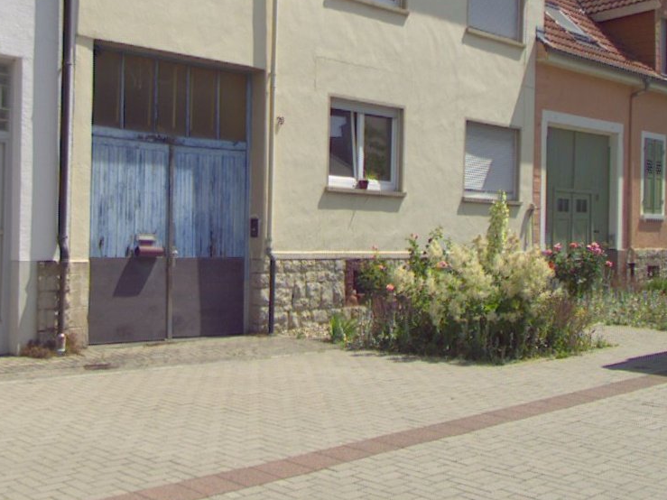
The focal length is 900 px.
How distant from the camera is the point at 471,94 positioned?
1614cm

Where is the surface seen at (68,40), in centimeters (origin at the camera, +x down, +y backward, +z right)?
(-231, -987, -302)

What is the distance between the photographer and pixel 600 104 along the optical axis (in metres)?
19.6

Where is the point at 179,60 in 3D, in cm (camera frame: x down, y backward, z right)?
(-240, -1159, -203)

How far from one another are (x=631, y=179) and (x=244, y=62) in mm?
11335

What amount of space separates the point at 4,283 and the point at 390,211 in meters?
6.71

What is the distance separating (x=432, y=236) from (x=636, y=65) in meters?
8.82

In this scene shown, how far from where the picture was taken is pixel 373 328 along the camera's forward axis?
1165 cm

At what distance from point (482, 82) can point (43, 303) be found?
9.41m

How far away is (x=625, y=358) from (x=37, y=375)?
21.7 feet

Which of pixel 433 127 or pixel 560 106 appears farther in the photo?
pixel 560 106

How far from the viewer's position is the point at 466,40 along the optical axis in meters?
16.0

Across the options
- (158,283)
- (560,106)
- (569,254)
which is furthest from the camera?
(560,106)

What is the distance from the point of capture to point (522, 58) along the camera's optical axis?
684 inches

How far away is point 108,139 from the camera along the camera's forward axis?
35.4 ft

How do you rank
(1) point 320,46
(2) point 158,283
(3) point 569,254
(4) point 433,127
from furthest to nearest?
1. (3) point 569,254
2. (4) point 433,127
3. (1) point 320,46
4. (2) point 158,283

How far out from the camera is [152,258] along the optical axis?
1134 centimetres

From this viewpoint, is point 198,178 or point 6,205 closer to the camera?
point 6,205

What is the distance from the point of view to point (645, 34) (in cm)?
2163

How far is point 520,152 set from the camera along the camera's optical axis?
17.5 m

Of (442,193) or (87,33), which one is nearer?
(87,33)

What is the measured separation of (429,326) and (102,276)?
13.4 ft

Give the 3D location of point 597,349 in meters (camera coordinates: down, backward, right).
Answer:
(1.14, -11.46, 3.10)
